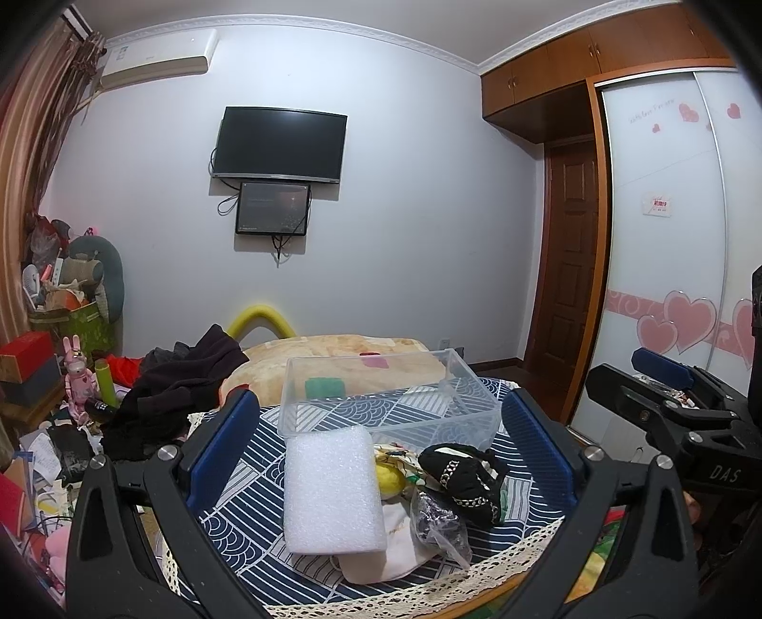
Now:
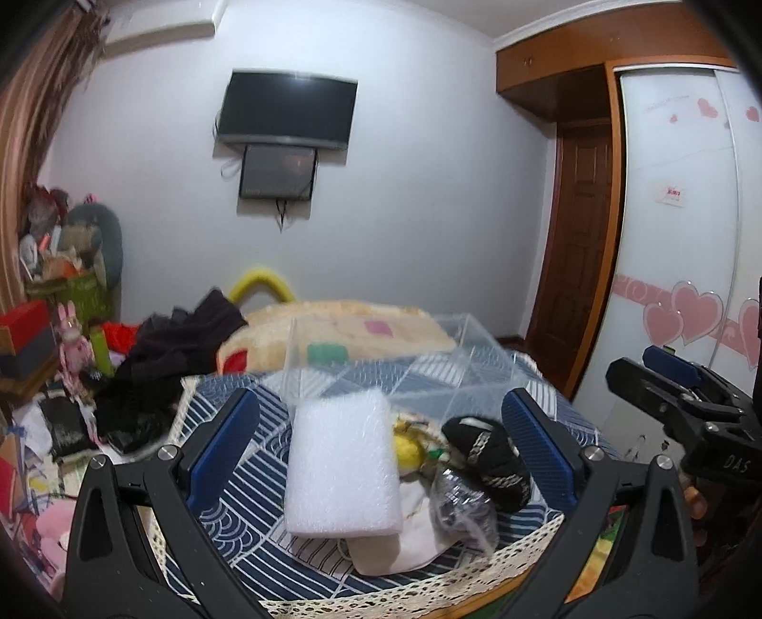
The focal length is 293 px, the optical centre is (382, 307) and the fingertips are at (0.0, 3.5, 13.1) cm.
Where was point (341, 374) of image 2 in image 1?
[334, 409]
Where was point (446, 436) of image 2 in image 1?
[420, 464]
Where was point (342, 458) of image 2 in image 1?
[331, 484]
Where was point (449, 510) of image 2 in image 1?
[424, 526]
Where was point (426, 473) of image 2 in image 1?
[407, 495]
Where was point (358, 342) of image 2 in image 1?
[355, 376]
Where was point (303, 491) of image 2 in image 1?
[297, 512]
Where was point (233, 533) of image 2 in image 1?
[238, 548]
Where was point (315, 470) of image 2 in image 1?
[308, 494]
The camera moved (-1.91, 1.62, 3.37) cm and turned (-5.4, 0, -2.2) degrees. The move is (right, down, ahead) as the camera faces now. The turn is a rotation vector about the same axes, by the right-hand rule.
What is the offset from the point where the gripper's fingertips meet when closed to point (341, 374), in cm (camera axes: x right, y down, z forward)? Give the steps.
Match in image 1: (334, 409)
Lens distortion: small
Corrected for the turn = (334, 409) rotated by (5.4, 0, 2.2) degrees = (332, 377)
Parallax in x = 332 - 341 = -9 px, too small to triangulate
Depth by eye ≈ 38.1 cm
Right of the camera ≈ -5.4 cm
Down from the camera ≈ 9.0 cm
Offset = (right, down, depth) - fingertips = (-5.4, 9.0, 38.1) - (0.0, 3.5, 13.1) = (-5.4, 5.5, 25.0) cm
Between the fingers? no
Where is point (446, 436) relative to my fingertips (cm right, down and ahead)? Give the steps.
Match in image 1: (420, 464)
Lens distortion: large, but it mostly cancels out here
Corrected for the turn = (420, 464) rotated by (5.4, 0, 2.2) degrees = (413, 431)
Parallax in x = 413 - 446 = -33 px
Pixels from centre = 413 - 382 = 31 px
Depth = (focal length · move right - pixels from centre · move ahead) / parallax = (293 · (-1.91) - 31 · 3.37) / (-33) = (-559.63 - 104.47) / (-33) = -664.1 / (-33) = 20.1 cm
Right of the camera ≈ 4.8 cm
Down from the camera ≈ 9.7 cm
Offset = (right, down, depth) - fingertips = (4.8, 9.7, 20.1) - (0.0, 3.5, 13.1) = (4.8, 6.2, 7.0) cm
Between the fingers? no
